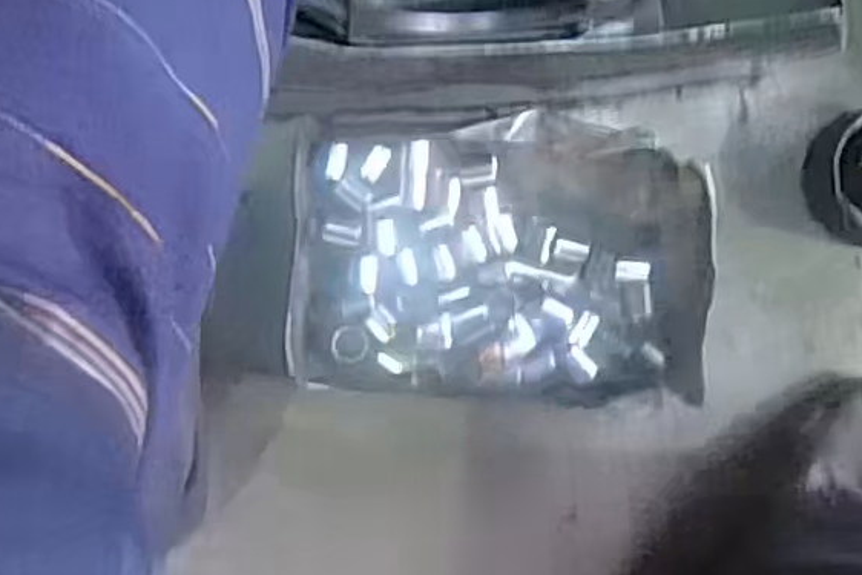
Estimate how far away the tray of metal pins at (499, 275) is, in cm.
74.9
